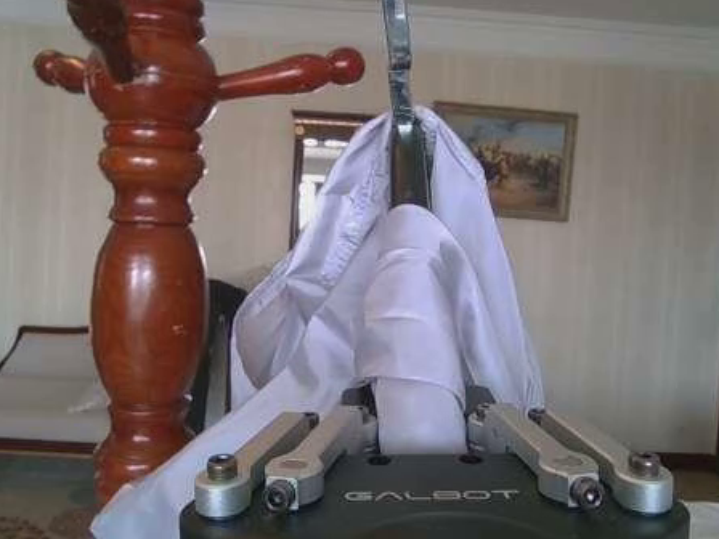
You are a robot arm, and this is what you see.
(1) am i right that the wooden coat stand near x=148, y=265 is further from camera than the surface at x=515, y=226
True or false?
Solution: false
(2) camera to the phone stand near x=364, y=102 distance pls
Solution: not visible
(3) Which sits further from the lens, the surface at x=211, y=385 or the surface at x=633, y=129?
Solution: the surface at x=633, y=129
